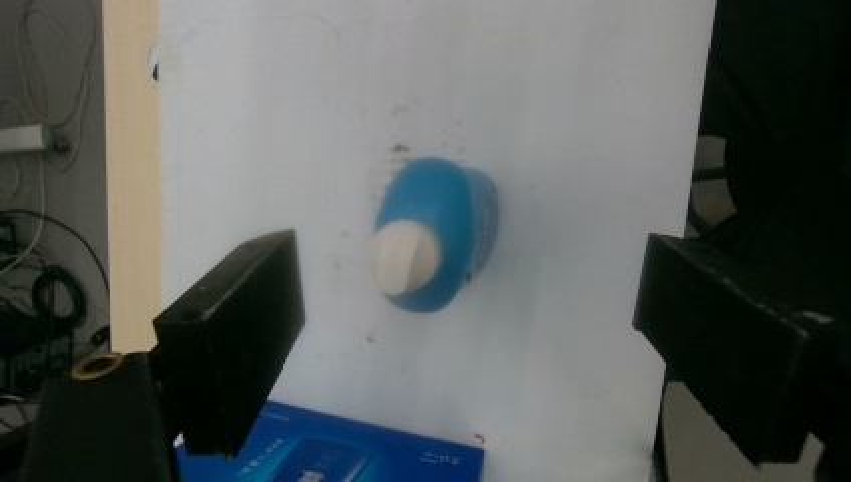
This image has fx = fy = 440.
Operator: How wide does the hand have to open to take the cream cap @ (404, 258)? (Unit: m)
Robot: Close to 0.031 m.
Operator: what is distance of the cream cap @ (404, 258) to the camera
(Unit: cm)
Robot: 19.3 cm from the camera.
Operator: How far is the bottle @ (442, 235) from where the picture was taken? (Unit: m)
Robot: I'd say 0.214 m.
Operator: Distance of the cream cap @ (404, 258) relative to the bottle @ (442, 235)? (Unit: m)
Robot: Approximately 0.029 m.
